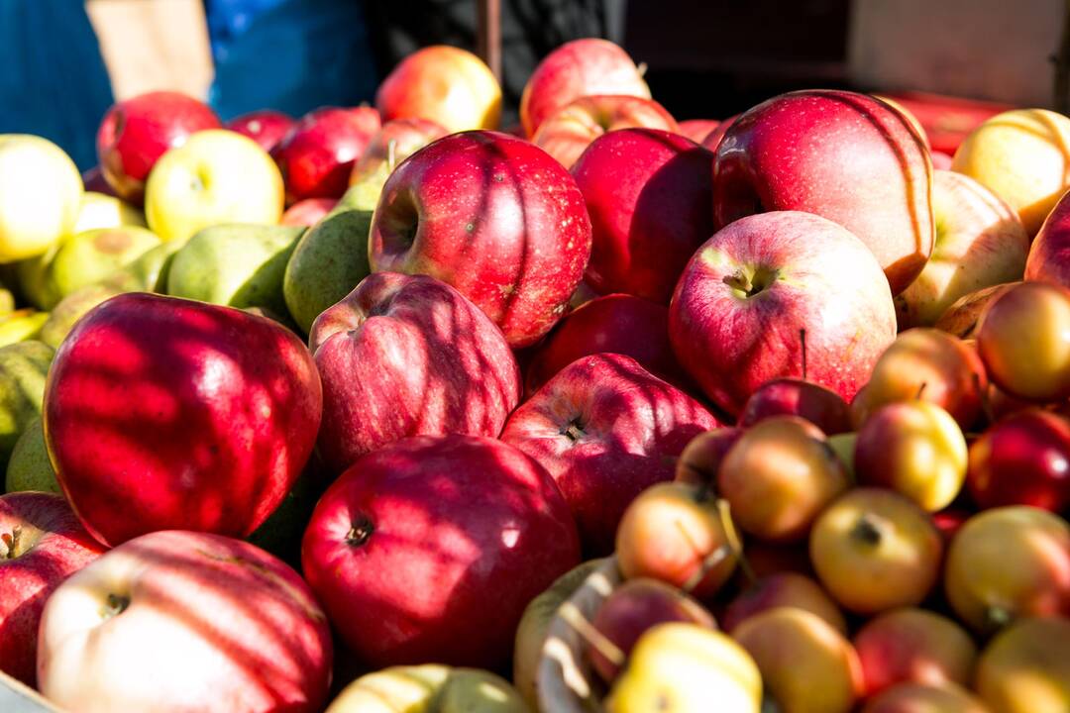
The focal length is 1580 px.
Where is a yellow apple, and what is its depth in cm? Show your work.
Position in the image: (212, 185)
Endpoints: (145, 200), (278, 171)
Size in the image = √((278 - 145)² + (200 - 171)²) = 136 px
Physical size ≈ 6.8 cm
Distance = focal length · physical size / size in the image = 1580 · 6.8 / 136 = 79.0 cm
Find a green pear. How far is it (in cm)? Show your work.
Position in the image: (329, 259)
Endpoints: (295, 321), (362, 189)
Size in the image = √((362 - 295)² + (321 - 189)²) = 148 px
Physical size ≈ 6.1 cm
Distance = focal length · physical size / size in the image = 1580 · 6.1 / 148 = 65.1 cm
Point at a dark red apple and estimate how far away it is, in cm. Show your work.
Position in the image: (437, 551)
Endpoints: (315, 589), (567, 506)
Size in the image = √((567 - 315)² + (589 - 506)²) = 265 px
Physical size ≈ 8.4 cm
Distance = focal length · physical size / size in the image = 1580 · 8.4 / 265 = 50.1 cm
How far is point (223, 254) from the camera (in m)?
0.685
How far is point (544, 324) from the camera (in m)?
0.606
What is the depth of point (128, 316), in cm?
50.7
